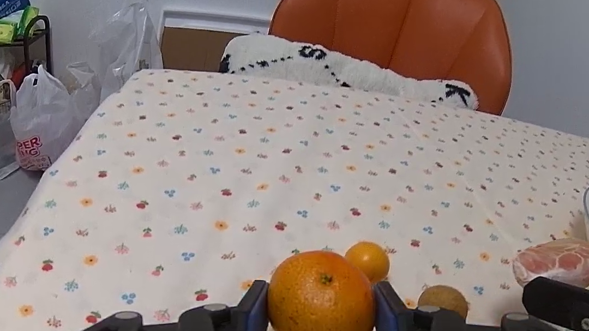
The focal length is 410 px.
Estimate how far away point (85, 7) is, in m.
1.322
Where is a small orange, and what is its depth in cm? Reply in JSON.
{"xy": [370, 257], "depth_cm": 21.5}
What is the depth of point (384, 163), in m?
0.339
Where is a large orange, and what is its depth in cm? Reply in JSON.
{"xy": [321, 303], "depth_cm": 12.8}
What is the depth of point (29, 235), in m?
0.189
